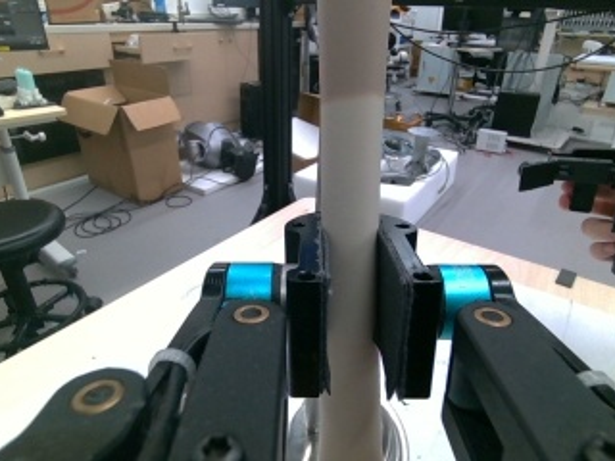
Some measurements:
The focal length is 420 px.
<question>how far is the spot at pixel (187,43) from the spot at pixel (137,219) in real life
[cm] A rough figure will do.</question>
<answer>136</answer>
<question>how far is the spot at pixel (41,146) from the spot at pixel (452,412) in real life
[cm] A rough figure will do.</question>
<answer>276</answer>
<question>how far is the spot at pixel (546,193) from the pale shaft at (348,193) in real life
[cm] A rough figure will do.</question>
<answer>287</answer>
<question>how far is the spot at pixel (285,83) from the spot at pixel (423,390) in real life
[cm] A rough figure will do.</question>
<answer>144</answer>
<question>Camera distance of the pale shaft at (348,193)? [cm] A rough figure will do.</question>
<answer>9</answer>
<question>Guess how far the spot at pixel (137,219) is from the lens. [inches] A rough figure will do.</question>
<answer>82</answer>
